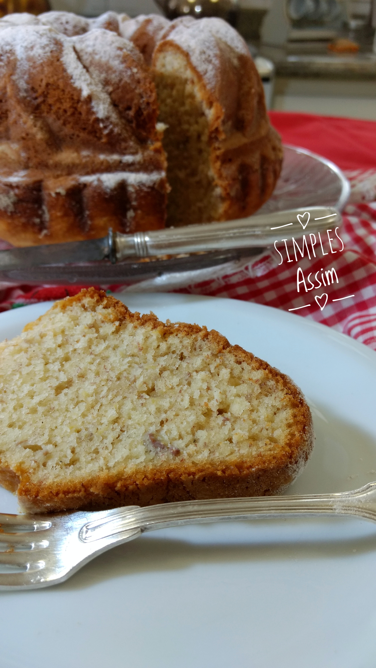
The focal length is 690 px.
The span of the knife handle at [225, 234] along its longest direction is 0.100 meters.
